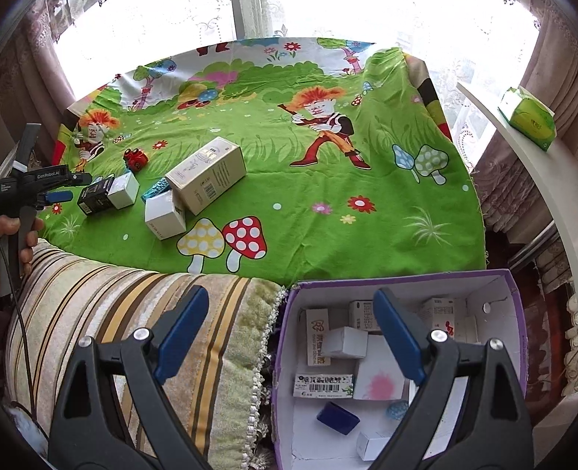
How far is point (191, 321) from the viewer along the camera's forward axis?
0.09 m

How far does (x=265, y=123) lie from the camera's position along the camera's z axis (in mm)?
392

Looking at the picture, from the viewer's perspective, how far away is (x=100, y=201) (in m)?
0.28

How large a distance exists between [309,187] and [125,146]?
1.510ft

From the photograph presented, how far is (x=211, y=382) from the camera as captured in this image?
0.13 m

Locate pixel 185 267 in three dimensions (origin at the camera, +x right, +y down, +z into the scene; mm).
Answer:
(-120, 38, 243)

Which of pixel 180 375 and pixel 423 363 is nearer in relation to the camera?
pixel 423 363

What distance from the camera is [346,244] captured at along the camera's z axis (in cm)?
24.1

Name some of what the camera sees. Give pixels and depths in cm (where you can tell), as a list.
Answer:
- white curved shelf [525,150]
- green tissue pack [530,118]
- striped cushion [122,309]: 14.4 cm
- purple carton [519,327]

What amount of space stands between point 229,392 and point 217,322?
5.6 cm

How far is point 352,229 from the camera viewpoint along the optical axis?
0.25 meters

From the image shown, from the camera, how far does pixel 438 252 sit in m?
0.23

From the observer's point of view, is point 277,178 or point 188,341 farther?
point 277,178

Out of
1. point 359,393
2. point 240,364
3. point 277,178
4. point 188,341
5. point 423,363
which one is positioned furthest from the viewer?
point 277,178

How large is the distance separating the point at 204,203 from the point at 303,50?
0.50 m

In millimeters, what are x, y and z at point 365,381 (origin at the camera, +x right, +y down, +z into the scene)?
(91, 179, 224)

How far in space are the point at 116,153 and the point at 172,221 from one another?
1.179ft

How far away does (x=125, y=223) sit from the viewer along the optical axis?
28.3cm
